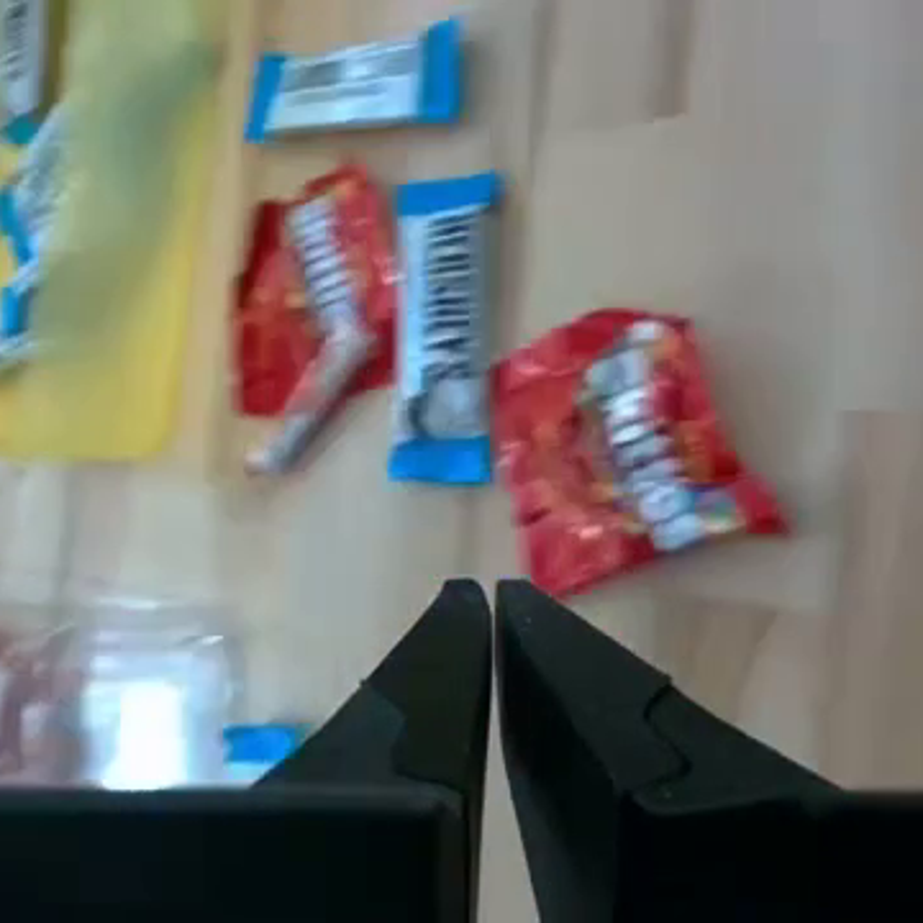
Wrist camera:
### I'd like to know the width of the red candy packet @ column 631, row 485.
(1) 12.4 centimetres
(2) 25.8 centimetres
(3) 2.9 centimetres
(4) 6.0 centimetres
4

